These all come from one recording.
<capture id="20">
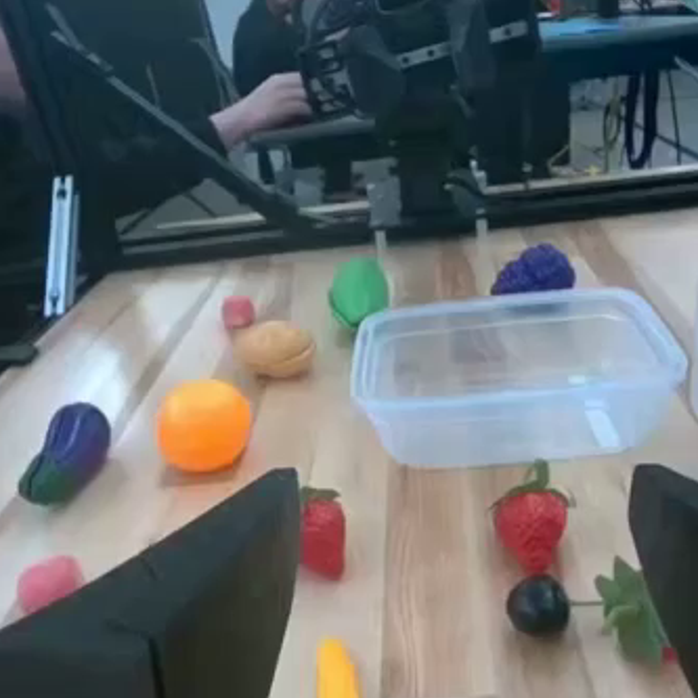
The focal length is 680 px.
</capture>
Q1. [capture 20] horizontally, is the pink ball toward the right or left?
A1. Left.

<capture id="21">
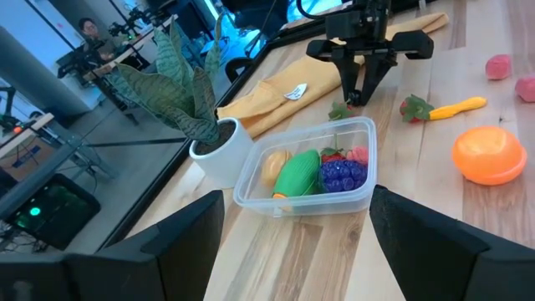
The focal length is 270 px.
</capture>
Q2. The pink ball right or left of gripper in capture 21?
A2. Right.

